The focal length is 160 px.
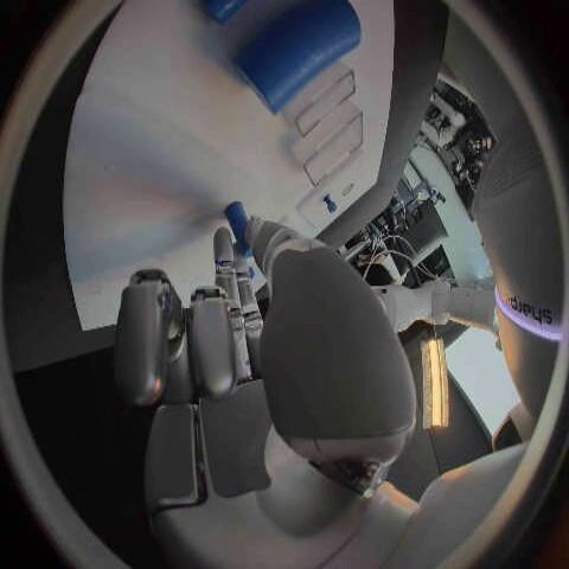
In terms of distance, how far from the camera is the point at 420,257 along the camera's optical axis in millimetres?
1152

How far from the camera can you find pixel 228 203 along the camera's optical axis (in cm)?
13.4

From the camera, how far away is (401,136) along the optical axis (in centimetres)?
18.1

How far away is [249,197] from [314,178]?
66mm

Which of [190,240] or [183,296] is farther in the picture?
[183,296]

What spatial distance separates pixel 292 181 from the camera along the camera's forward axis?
0.160 meters

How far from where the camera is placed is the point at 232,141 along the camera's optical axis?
0.090m

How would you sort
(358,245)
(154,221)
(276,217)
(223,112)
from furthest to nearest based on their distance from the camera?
(358,245)
(276,217)
(154,221)
(223,112)

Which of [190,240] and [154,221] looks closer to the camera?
[154,221]

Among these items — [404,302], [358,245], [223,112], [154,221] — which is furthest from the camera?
[358,245]

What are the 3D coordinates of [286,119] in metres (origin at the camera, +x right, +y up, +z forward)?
(0.005, 0.098, 0.095)

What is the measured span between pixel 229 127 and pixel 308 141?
0.213ft

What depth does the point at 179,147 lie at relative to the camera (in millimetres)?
71

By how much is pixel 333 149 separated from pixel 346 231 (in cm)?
41.7

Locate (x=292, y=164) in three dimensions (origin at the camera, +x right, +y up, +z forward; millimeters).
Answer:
(12, 93, 138)

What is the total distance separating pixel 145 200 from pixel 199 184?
0.134ft

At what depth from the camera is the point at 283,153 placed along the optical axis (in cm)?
12.3

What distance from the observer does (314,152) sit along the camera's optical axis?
0.389 feet

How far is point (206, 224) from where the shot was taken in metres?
0.138

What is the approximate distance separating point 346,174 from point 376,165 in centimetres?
9.0

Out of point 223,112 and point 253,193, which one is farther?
point 253,193

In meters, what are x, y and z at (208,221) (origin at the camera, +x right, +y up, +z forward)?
(-0.067, 0.047, 0.136)

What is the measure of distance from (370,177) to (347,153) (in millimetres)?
161
